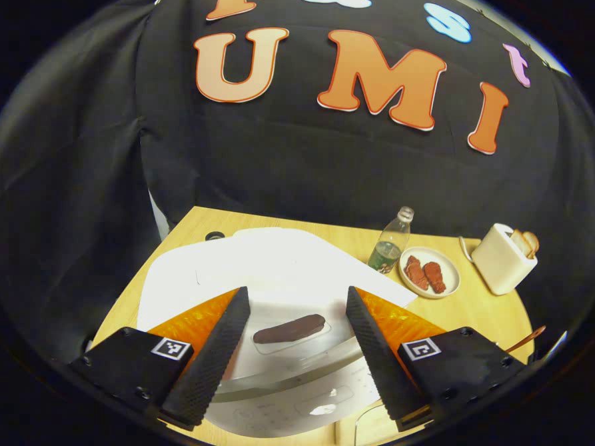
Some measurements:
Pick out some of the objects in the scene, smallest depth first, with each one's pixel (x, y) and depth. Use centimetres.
1. clear plastic bottle: [394, 239], 37.5 cm
2. orange letter: [359, 56], 41.2 cm
3. white plate: [451, 275], 44.9 cm
4. orange letter: [211, 83], 52.5 cm

